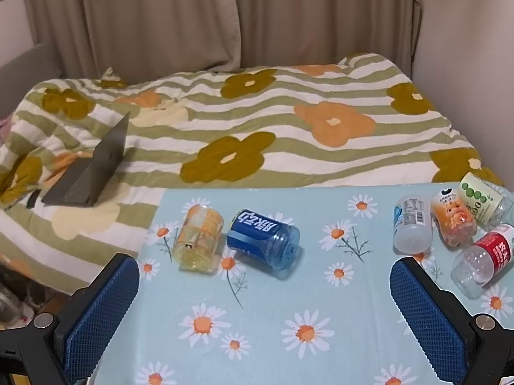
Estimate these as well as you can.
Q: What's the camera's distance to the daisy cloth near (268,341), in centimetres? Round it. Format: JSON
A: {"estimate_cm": 33}
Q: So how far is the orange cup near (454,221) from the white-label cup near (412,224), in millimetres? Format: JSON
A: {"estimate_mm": 79}
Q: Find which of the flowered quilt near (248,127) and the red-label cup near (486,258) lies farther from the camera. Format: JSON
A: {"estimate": "flowered quilt"}
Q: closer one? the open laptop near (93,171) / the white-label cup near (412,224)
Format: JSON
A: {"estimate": "white-label cup"}
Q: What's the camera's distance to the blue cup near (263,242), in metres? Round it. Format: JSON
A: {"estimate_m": 0.38}
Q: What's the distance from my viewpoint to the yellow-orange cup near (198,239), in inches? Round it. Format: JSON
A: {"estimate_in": 16}
